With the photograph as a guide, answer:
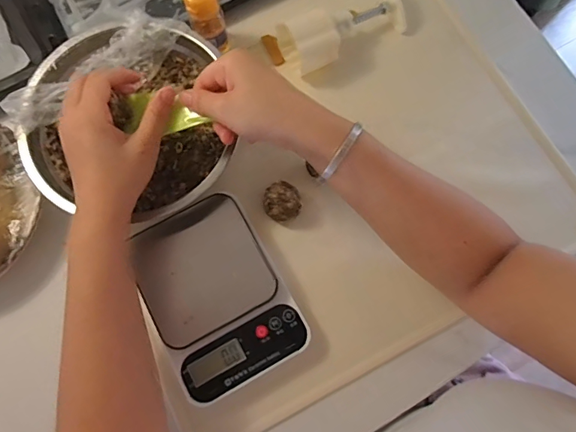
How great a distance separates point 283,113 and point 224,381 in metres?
0.254

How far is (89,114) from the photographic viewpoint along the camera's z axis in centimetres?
34.7

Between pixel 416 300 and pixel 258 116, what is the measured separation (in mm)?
242

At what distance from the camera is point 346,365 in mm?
421

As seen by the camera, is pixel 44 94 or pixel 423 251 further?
pixel 44 94

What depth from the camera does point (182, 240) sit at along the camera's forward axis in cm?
41.5

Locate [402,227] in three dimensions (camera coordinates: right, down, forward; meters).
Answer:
(0.100, 0.010, 0.372)

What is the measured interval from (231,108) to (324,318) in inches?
9.02

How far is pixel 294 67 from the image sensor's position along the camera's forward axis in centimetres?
49.9

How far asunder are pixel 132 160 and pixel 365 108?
27.1 cm

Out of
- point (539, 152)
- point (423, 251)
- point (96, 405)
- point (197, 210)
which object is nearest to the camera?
point (96, 405)

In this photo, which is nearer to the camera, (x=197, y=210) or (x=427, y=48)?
(x=197, y=210)

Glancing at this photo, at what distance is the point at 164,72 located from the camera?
47.1cm

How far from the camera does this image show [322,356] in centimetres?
42.4

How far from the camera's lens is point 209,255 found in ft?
1.363

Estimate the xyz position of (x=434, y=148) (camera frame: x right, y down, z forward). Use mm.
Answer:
(164, -76, 479)

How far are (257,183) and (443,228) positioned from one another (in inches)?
7.89

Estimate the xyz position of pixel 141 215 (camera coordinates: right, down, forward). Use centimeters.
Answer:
(-13.9, -0.1, 40.6)

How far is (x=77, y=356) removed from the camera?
1.047ft

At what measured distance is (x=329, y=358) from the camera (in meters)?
0.423

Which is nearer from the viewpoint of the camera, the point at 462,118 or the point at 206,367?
the point at 206,367

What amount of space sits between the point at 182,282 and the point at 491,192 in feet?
1.115

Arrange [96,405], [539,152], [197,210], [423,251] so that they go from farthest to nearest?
[539,152]
[197,210]
[423,251]
[96,405]
